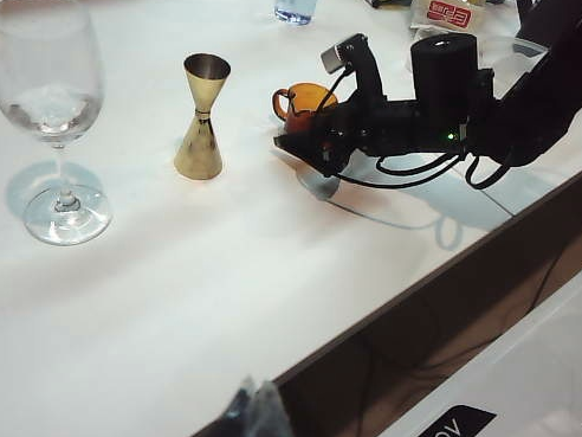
(1) hey which is further back, the point at (452, 74) or the point at (353, 225)
Tell me briefly.
Solution: Farther: the point at (353, 225)
(2) From the small amber measuring cup at (305, 104), how far is the point at (420, 141)? [cm] No need to be exact. Tell me briefly.
Solution: 14 cm or so.
(3) What is the distance between the camera and the point at (169, 43)? [cm] No need to be exact. Answer in a sentence.
Solution: That's 74 cm.
